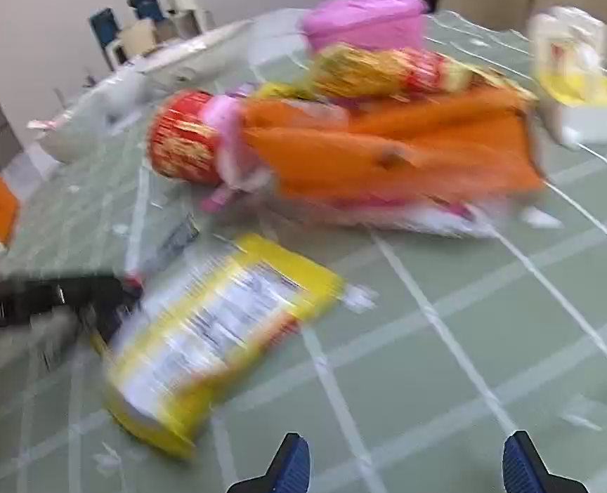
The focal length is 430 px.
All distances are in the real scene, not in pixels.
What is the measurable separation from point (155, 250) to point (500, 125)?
22.1 centimetres

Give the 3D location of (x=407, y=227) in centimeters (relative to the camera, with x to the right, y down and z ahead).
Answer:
(4.9, -1.0, 20.6)

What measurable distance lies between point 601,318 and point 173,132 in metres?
0.282

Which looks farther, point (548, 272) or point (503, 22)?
point (503, 22)

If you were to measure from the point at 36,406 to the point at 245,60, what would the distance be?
519mm

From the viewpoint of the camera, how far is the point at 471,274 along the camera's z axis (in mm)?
180

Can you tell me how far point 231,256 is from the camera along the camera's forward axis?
221 mm

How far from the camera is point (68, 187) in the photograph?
483 millimetres

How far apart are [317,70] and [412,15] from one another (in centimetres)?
7.4

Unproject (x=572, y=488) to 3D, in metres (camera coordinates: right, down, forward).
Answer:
(0.057, 0.051, 0.069)

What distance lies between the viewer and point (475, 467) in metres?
0.118

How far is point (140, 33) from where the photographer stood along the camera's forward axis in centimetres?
89.9

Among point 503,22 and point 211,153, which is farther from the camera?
point 503,22

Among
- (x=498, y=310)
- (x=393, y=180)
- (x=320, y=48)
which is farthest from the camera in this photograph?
(x=320, y=48)

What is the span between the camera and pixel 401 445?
0.438 feet

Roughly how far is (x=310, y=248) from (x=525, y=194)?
11.8 cm

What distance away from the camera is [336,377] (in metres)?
0.164

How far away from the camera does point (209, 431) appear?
0.165 meters

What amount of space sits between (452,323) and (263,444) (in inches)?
3.50

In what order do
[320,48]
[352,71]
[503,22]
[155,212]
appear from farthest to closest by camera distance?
[503,22], [155,212], [320,48], [352,71]

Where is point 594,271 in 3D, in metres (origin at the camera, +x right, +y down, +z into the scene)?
(0.125, 0.006, 0.159)

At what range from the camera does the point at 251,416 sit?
164 millimetres
